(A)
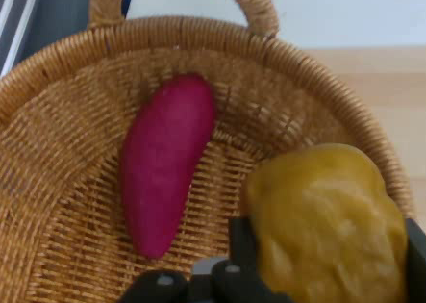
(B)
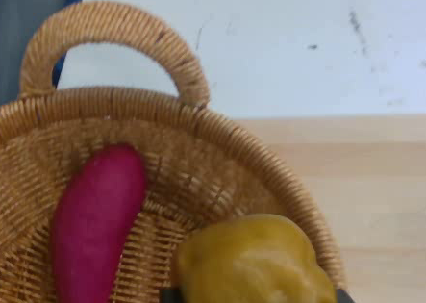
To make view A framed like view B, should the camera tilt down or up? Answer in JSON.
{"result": "up"}
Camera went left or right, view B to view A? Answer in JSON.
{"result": "left"}
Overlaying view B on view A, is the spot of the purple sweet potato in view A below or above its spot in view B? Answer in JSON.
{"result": "above"}
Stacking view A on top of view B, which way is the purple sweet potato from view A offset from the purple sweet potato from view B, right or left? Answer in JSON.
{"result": "right"}
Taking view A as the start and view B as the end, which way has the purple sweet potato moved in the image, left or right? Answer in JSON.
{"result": "left"}
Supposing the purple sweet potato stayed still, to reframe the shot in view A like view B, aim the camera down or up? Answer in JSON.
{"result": "up"}
